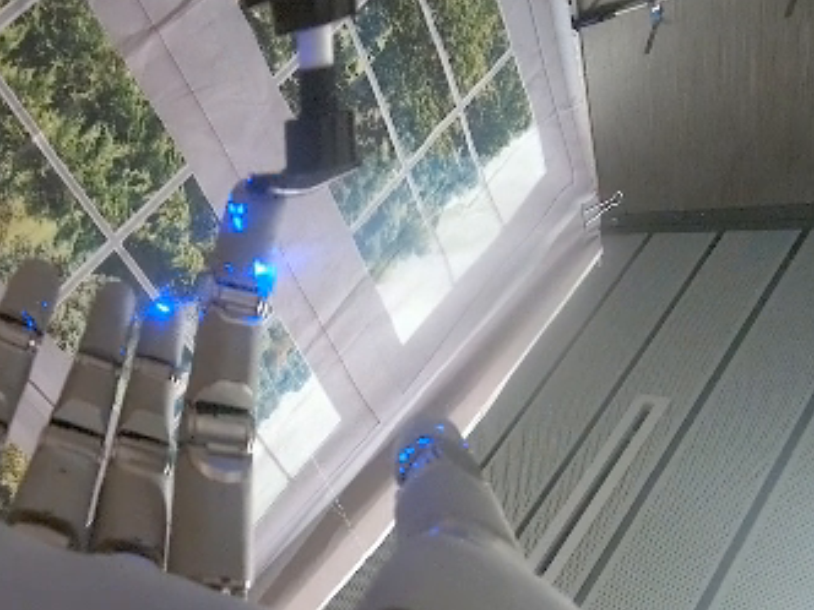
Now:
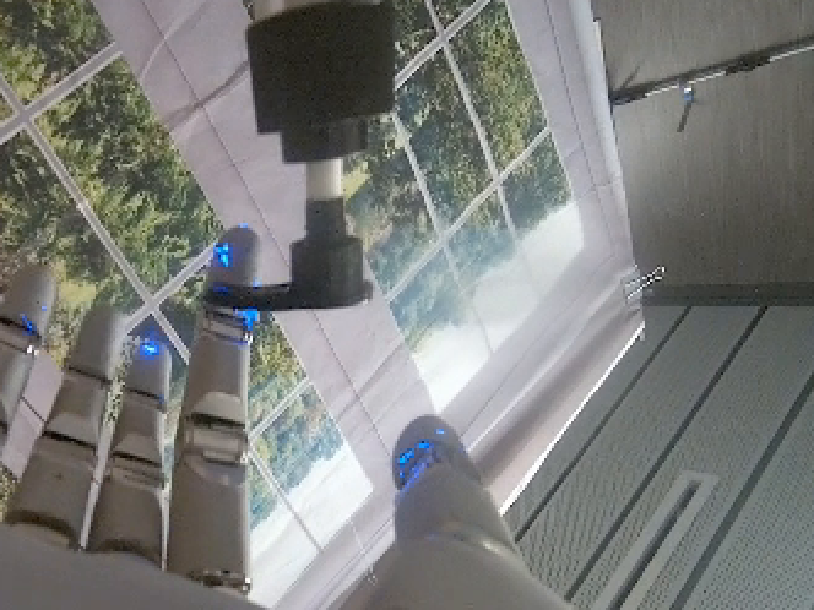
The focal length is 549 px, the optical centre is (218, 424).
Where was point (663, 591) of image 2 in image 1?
[615, 508]
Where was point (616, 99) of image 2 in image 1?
[583, 19]
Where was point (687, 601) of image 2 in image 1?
[636, 515]
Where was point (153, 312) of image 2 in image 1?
[116, 248]
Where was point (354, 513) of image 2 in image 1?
[320, 444]
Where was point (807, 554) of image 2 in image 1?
[746, 467]
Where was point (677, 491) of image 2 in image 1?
[632, 413]
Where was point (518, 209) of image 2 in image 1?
[481, 136]
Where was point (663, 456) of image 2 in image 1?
[620, 382]
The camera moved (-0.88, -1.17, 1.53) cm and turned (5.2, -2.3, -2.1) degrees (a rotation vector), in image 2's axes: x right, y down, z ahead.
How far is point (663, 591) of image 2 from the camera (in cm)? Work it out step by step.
Same point in image 1: (615, 508)
Lens distortion: small, but non-square pixels can throw off triangulation
Depth by eye ≈ 126.5 cm
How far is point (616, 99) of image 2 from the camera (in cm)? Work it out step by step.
Same point in image 1: (583, 19)
Lens distortion: small, but non-square pixels can throw off triangulation
Depth by eye ≈ 166.3 cm
